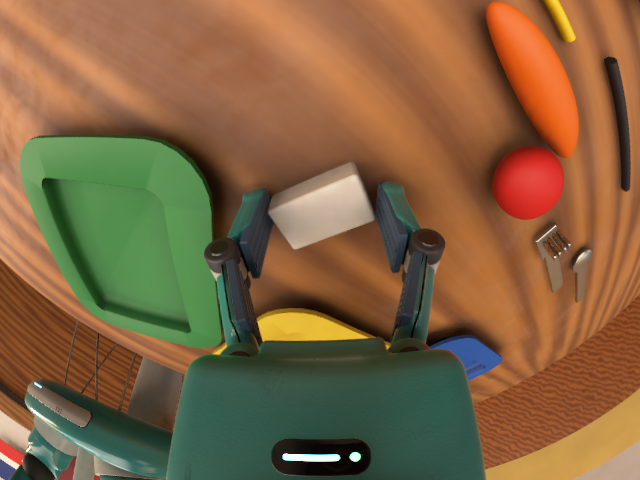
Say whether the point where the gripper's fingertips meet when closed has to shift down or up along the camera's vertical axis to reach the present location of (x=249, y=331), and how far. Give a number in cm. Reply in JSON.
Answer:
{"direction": "down", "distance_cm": 4.4}

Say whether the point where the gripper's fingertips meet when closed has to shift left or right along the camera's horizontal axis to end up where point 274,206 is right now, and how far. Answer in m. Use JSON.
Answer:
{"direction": "left", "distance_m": 0.025}

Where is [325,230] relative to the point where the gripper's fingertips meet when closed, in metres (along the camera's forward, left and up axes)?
(0.003, -0.001, -0.008)

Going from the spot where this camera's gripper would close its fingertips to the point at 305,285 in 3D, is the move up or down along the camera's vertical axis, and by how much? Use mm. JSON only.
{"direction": "down", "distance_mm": 48}

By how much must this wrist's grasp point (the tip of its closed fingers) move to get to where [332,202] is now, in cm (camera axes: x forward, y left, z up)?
(-0.8, -0.4, 0.5)

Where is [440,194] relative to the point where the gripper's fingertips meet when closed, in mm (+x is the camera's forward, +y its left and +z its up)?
(9, -71, 14)

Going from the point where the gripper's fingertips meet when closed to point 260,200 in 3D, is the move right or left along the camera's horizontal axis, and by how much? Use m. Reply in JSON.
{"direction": "left", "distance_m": 0.032}

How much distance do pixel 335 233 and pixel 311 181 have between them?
31 mm

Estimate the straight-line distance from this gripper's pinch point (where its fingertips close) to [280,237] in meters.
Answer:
0.04

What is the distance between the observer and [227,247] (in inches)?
3.99

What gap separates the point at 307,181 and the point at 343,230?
3.3 cm

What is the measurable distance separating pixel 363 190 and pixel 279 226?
48mm

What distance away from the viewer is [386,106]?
0.370 feet

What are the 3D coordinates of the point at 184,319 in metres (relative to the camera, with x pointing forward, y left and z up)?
(0.218, 0.130, -0.076)

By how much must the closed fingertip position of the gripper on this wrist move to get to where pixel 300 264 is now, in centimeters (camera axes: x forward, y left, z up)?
(4.5, 1.6, -3.0)

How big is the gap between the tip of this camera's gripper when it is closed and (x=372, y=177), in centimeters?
3.4

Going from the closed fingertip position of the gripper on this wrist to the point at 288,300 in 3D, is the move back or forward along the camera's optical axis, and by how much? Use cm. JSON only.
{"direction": "forward", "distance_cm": 7.2}

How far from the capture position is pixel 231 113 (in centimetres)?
11.3

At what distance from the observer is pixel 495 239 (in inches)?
6.68

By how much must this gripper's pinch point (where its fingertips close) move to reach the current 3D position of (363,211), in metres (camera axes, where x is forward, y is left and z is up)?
(-0.004, -0.020, 0.001)
